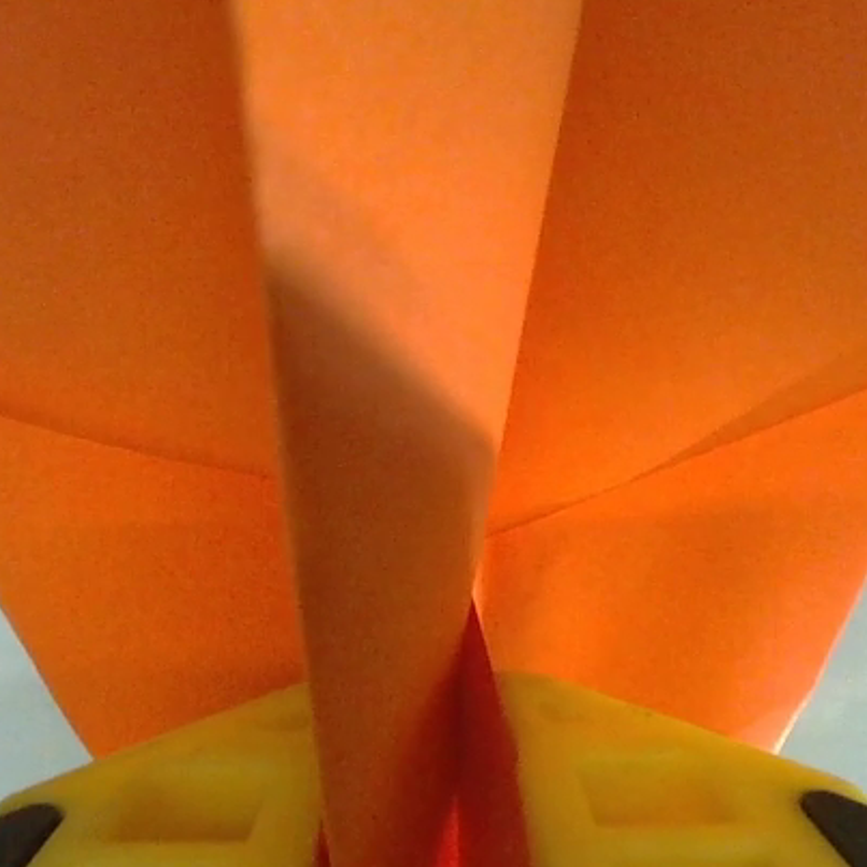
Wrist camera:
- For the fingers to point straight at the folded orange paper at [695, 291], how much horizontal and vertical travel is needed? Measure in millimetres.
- Just 26 mm right and 45 mm up.
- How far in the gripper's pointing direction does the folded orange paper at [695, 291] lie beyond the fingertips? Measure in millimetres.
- About 11 mm, forward only.
